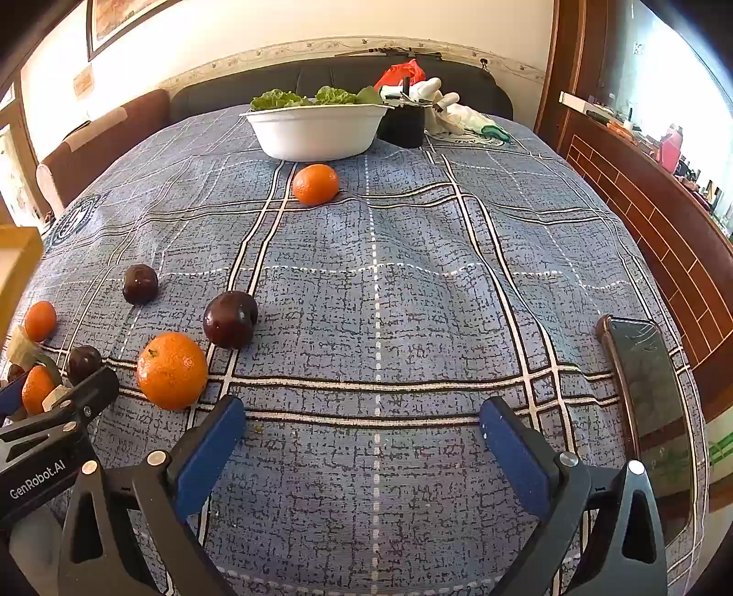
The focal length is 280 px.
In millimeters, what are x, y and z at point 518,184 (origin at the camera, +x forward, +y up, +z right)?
(223, 130, 154)

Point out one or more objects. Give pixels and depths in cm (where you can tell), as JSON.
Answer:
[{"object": "blue plaid tablecloth", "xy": [412, 274], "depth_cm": 15.1}, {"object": "phone", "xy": [650, 394]}]

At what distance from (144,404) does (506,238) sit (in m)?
0.23

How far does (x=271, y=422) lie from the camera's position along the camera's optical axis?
0.11 m

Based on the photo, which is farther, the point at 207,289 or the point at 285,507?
the point at 207,289

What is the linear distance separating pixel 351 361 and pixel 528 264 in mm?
124

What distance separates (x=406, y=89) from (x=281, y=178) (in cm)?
18.8

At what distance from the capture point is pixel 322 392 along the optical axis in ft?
0.38

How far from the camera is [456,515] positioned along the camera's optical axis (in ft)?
0.27

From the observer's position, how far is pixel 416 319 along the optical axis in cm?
13.5

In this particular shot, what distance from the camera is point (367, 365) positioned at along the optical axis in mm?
123

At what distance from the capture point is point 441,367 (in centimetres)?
12.0

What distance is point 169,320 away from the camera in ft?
0.44

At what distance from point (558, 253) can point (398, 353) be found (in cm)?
15.0

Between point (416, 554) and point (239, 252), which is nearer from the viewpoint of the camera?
point (416, 554)

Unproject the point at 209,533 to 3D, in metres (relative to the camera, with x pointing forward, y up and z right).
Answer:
(0.075, -0.088, -0.062)

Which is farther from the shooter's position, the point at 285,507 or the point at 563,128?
the point at 563,128

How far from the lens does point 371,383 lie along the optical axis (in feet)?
0.39
